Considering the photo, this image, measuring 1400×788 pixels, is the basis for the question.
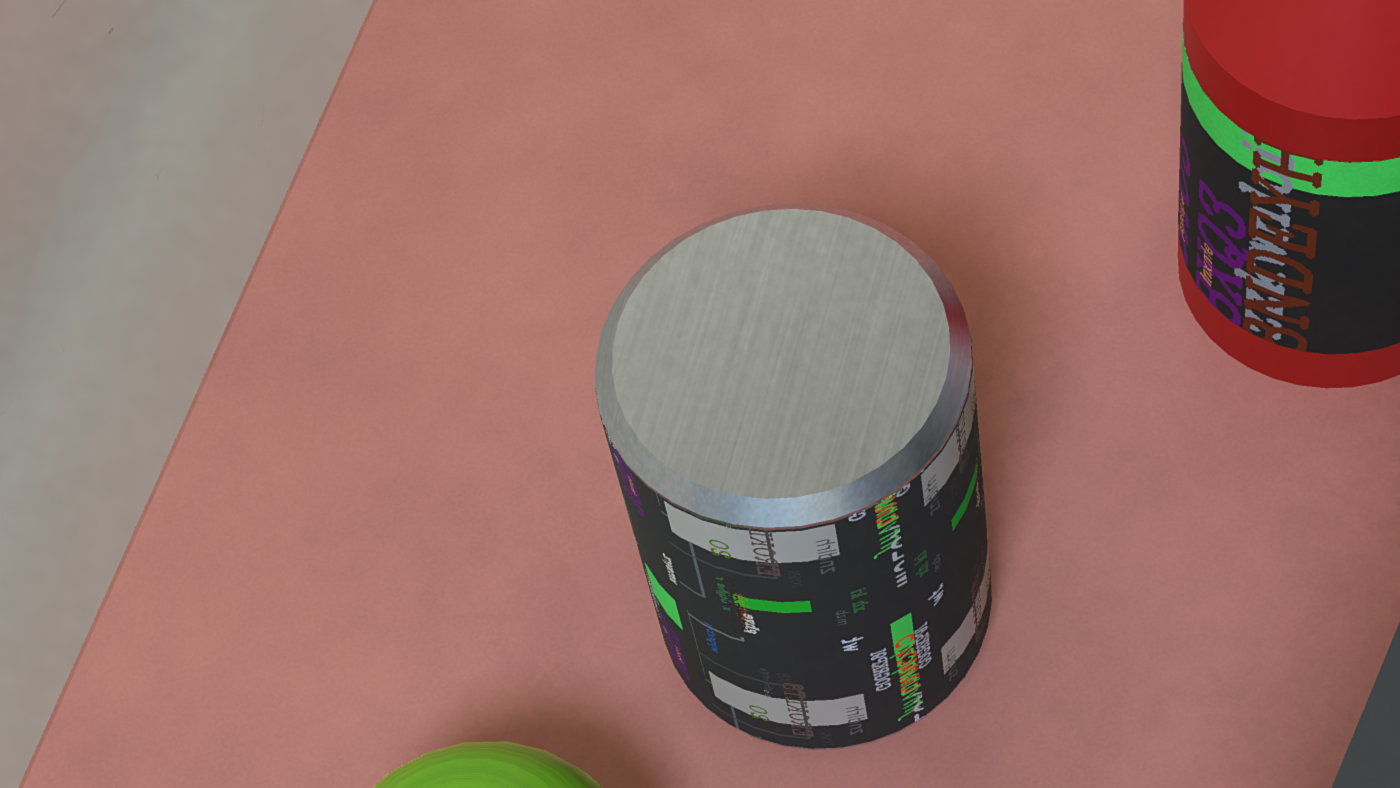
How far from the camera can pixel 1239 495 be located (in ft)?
2.315

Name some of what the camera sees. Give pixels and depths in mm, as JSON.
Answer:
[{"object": "can", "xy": [802, 471], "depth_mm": 595}]

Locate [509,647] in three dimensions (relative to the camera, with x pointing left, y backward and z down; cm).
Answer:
(4.3, -70.8, 5.7)

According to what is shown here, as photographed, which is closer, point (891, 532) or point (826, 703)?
point (891, 532)

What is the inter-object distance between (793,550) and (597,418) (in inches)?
5.59

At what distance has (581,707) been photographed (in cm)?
69.8

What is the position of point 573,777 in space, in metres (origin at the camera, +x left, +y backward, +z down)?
(0.026, -0.634, 0.077)

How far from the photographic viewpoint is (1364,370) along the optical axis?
0.711 metres

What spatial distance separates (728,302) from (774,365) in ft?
0.058

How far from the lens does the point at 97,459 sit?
825mm

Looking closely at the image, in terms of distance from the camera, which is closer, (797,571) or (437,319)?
(797,571)

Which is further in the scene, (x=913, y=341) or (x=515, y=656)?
(x=515, y=656)

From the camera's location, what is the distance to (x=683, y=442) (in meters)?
0.602

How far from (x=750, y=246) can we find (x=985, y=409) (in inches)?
4.75

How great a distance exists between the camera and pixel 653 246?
759mm

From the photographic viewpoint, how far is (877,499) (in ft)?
1.951

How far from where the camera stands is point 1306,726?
26.58 inches

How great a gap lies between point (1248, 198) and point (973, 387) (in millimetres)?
91
